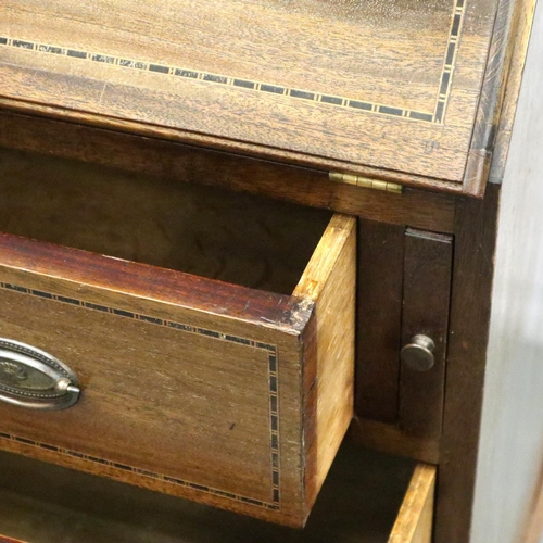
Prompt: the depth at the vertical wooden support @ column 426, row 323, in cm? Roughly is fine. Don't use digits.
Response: One hundred four centimetres.

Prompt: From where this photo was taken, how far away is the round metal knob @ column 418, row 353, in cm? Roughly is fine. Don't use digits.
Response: One hundred four centimetres.

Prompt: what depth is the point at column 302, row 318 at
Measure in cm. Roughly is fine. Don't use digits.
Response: Ninety-two centimetres.

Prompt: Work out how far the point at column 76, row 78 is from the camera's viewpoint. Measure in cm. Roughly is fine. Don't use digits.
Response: One hundred two centimetres.

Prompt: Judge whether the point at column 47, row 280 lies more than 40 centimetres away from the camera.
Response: Yes.

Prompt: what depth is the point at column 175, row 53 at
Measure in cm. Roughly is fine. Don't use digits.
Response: One hundred one centimetres.

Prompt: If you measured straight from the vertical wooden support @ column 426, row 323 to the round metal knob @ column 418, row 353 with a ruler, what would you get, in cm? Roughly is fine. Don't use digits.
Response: Two centimetres.

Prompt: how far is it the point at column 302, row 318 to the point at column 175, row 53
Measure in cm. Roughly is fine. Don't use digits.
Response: Nineteen centimetres.

